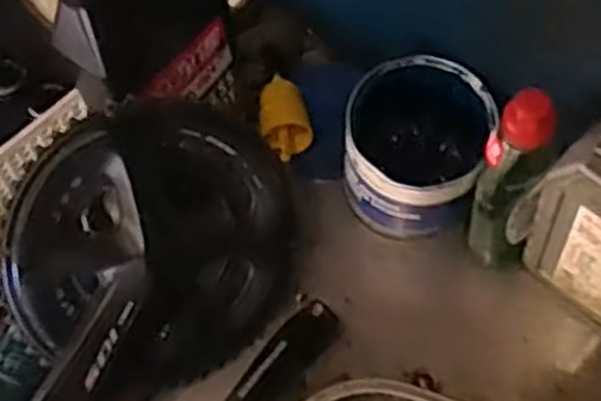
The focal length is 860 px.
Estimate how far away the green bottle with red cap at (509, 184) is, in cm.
56.6
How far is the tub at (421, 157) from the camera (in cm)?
63.0
